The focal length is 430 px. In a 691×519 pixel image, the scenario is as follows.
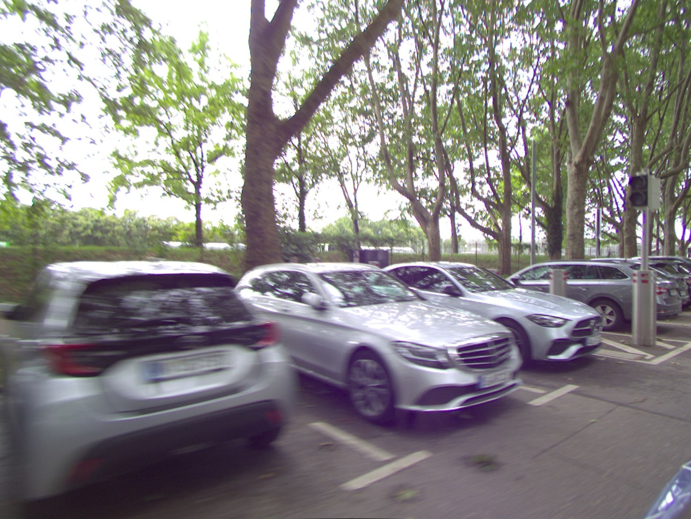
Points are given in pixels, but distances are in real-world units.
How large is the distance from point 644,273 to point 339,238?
44.7ft

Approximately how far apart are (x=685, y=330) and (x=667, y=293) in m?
0.97

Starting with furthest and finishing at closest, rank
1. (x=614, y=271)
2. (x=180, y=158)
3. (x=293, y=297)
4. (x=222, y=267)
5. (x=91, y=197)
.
(x=180, y=158) → (x=91, y=197) → (x=614, y=271) → (x=293, y=297) → (x=222, y=267)

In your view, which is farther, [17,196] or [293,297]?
[17,196]

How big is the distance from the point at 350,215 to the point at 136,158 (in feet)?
63.5

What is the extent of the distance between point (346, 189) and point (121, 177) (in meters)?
16.9

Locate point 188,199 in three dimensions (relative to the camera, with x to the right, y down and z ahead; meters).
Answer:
(-8.66, -3.20, 23.72)

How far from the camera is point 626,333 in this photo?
8367 millimetres

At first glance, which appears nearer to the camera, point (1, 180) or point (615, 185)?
point (1, 180)

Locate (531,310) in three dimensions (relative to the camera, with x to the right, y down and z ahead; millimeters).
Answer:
(2515, 661, 5765)

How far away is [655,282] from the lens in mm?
8627

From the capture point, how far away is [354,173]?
3340 cm

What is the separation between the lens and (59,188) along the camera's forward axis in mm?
22251

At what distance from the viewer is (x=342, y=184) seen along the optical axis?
32012 mm

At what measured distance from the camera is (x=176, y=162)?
2740cm

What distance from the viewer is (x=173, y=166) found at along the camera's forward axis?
26.3 meters

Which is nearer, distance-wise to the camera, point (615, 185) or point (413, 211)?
point (413, 211)

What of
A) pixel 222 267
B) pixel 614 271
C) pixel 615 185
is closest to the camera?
pixel 222 267

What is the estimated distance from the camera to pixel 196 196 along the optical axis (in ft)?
78.6

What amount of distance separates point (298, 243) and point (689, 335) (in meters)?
12.7

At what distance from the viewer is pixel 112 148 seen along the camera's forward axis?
967 inches

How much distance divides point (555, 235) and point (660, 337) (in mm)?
25659

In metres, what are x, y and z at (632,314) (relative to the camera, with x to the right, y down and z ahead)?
(5.95, 1.09, 8.81)
